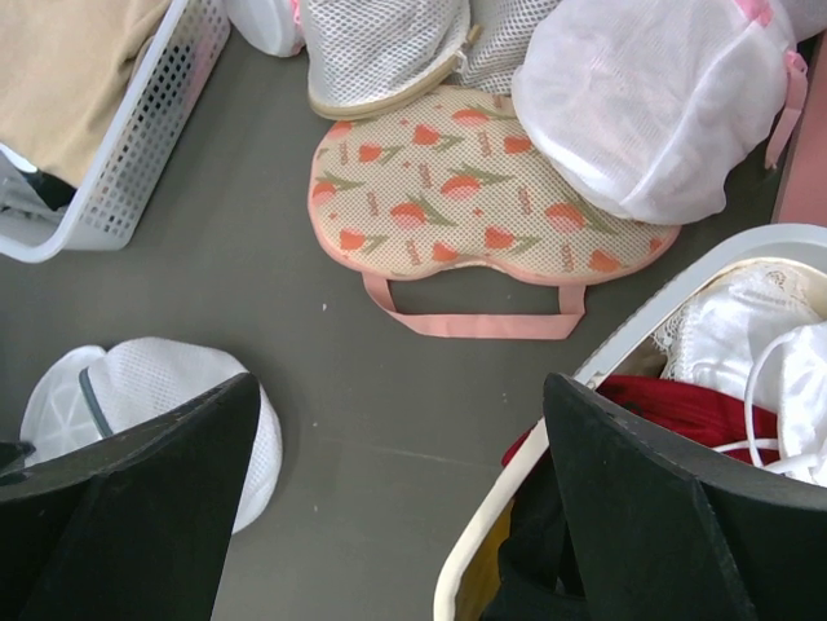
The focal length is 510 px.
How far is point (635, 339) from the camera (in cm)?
22.8
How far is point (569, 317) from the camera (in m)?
0.42
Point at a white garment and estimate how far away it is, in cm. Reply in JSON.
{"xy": [716, 335], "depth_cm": 23.6}
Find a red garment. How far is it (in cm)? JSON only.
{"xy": [707, 417], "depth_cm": 22.9}
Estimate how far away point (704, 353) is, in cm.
23.6
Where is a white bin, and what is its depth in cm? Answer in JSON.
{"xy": [105, 212], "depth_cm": 46.6}
